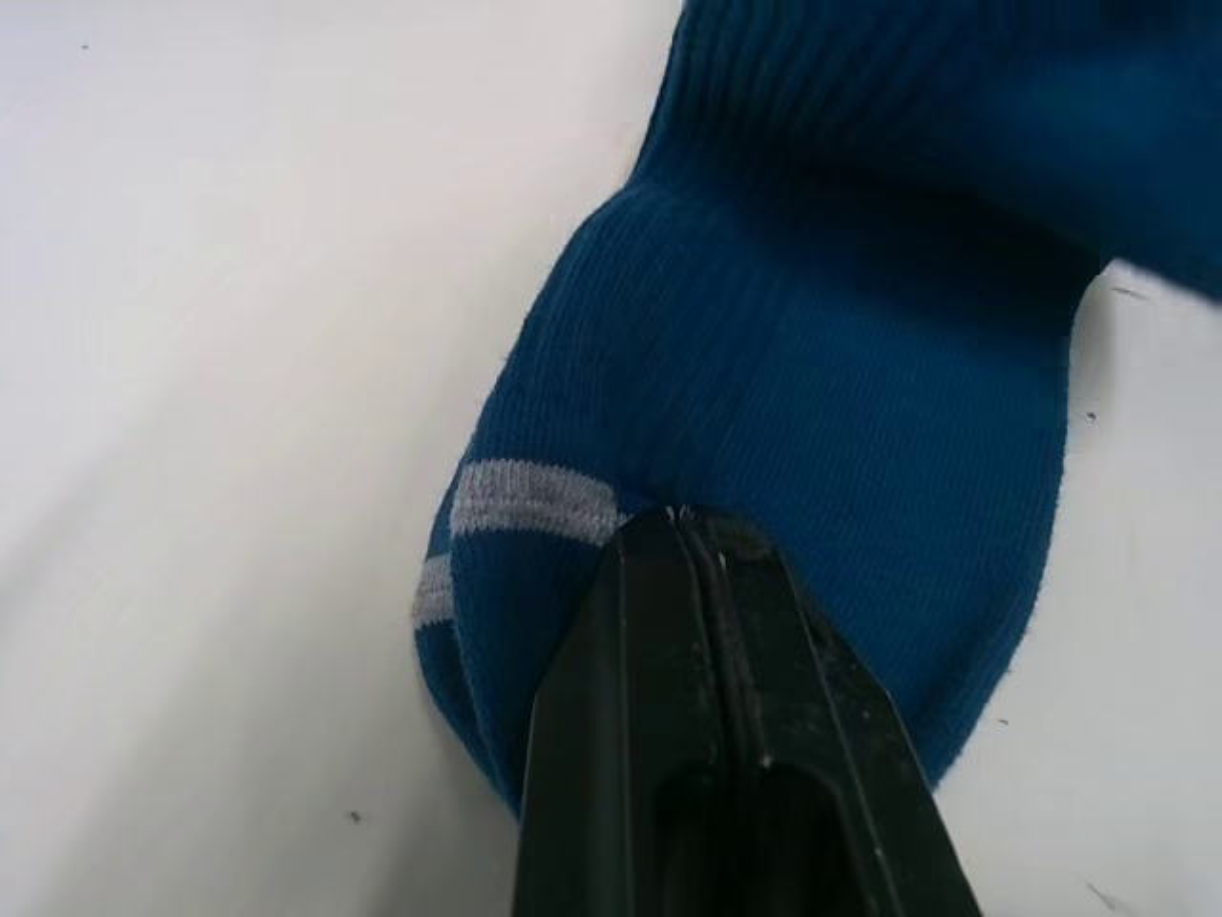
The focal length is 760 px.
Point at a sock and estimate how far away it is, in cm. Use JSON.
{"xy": [804, 333], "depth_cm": 10.5}
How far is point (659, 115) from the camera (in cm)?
10.5
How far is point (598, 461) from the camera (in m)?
0.089
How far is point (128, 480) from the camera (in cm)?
9.9
